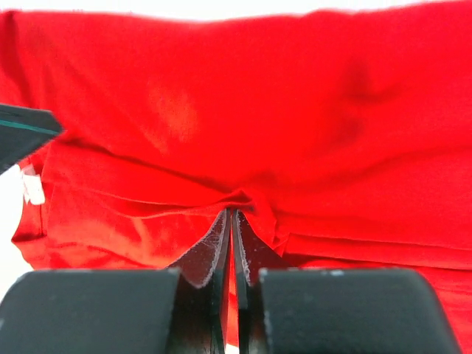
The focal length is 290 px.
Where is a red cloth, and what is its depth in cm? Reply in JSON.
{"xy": [321, 122], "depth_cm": 14.6}
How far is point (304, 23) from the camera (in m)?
0.131
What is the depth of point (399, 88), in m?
0.130
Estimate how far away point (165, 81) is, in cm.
16.4
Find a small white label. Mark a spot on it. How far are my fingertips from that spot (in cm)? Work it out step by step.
Where the fingertips would meet: pixel (230, 218), depth: about 14.9 cm
Small white label: pixel (35, 197), depth: about 23.6 cm
Ahead = object depth - fingertip depth = 23.6 - 14.9 = 8.7 cm
Right of the fingertips: about -16.3 cm
Down from the fingertips: about -0.5 cm
Straight-line distance = sqrt(ahead^2 + right^2 + down^2) = sqrt(8.7^2 + (-16.3)^2 + (-0.5)^2) = 18.5 cm
